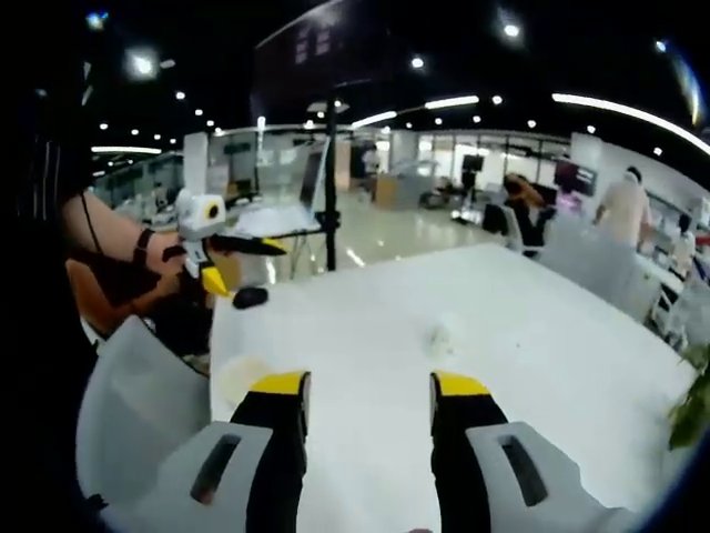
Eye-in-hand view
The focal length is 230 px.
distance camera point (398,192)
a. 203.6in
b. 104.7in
a. 203.6in
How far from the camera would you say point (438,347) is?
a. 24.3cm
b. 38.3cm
b. 38.3cm
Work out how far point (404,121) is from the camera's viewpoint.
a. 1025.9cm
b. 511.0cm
b. 511.0cm
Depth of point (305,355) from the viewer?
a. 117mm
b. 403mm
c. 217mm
b. 403mm
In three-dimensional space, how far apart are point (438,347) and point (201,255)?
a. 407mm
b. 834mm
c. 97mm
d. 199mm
a. 407mm
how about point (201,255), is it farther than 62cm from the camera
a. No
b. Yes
a. No
